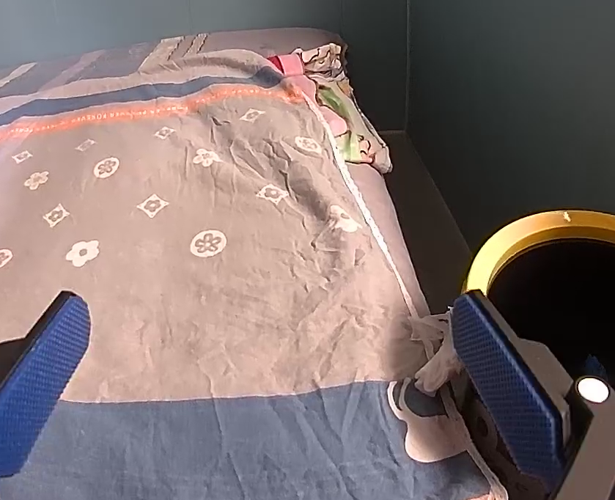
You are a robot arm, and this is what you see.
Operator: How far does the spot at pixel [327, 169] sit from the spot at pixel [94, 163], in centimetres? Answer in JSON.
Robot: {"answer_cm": 36.9}
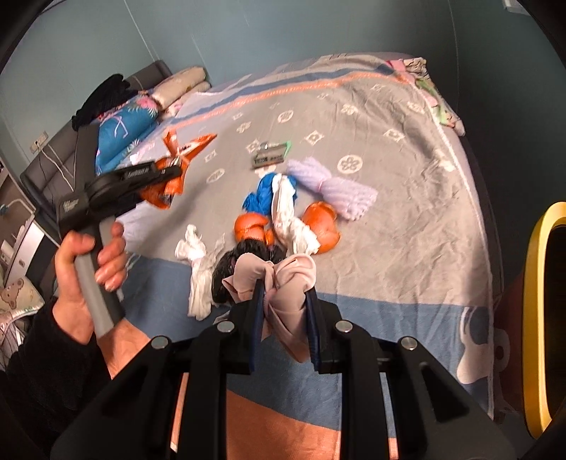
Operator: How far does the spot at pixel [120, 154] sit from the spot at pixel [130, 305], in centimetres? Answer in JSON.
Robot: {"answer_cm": 138.4}
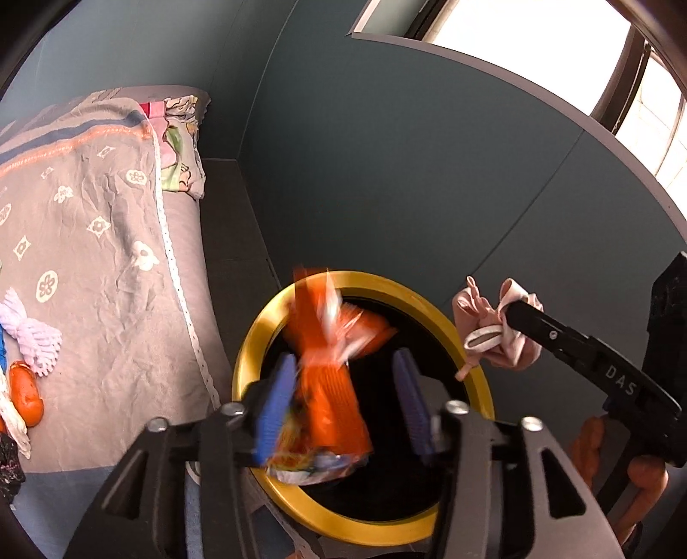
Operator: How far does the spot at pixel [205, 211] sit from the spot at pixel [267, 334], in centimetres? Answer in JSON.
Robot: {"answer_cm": 110.2}
